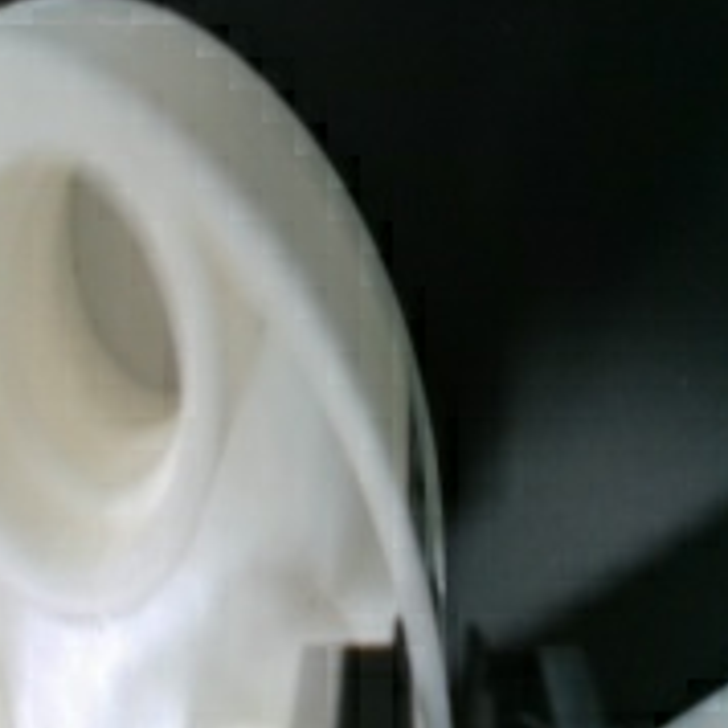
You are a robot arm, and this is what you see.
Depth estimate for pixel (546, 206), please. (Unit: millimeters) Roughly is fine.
About 90 mm.
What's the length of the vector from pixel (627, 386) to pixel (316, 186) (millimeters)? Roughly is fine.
About 49 mm.
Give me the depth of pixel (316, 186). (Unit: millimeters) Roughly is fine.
About 98 mm.
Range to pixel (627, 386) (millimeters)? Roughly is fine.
About 94 mm.
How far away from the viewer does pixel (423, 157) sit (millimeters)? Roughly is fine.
About 90 mm.
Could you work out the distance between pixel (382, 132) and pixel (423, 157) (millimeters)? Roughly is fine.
About 6 mm.
